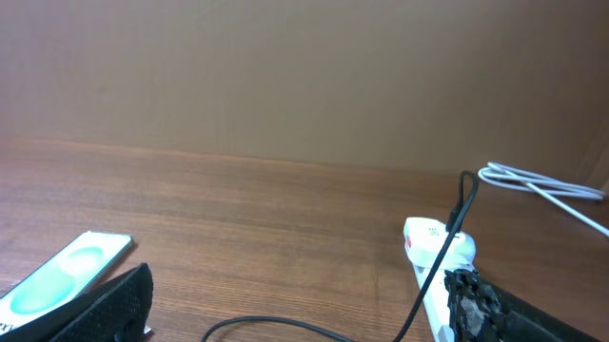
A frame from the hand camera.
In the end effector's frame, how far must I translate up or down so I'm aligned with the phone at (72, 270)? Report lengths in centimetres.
Down by 16.5 centimetres.

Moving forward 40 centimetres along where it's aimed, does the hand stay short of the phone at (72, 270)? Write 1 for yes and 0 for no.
0

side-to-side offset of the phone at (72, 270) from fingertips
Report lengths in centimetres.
Left by 24.9 centimetres.

